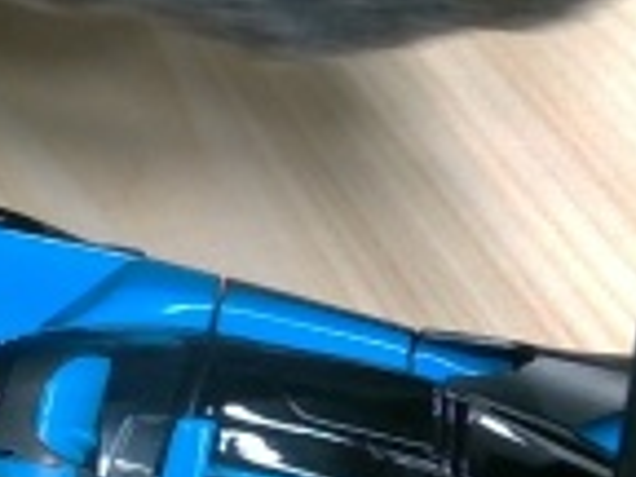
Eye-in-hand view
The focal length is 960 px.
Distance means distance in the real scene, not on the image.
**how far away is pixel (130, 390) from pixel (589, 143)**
About 11.8 cm.

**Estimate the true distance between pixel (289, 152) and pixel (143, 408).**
About 8.4 cm.

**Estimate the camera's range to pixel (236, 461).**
About 8.7 cm.

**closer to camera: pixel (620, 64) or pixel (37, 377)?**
Pixel (37, 377).

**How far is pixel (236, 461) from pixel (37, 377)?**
About 2.1 cm.

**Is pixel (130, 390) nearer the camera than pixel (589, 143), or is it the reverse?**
Pixel (130, 390).

